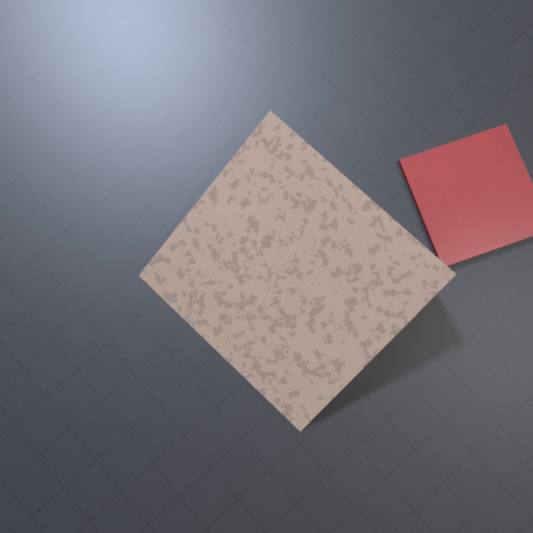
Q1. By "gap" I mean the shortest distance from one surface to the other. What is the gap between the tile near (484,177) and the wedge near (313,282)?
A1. 0.01 meters

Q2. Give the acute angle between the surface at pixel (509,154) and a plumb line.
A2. 90 degrees

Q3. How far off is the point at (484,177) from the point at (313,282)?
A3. 0.11 meters

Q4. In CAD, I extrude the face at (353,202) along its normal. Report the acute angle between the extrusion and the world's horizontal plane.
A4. 69 degrees

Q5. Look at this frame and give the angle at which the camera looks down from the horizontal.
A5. 80 degrees

